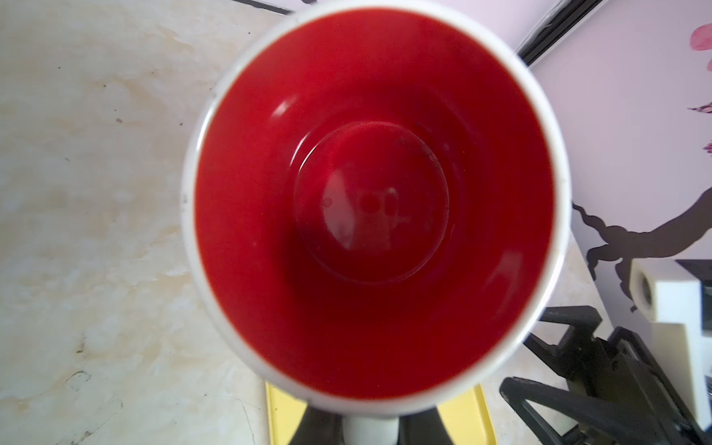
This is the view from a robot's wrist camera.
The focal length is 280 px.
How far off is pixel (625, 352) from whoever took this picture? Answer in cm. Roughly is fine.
Approximately 22 cm.
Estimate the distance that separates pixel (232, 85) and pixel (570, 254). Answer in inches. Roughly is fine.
About 28 in apart.
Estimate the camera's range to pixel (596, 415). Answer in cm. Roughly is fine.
17 cm.
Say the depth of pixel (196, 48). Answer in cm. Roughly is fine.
I'd say 38 cm.
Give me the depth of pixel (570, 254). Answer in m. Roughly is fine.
Estimated at 0.58 m.
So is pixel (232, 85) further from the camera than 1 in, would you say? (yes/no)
Yes
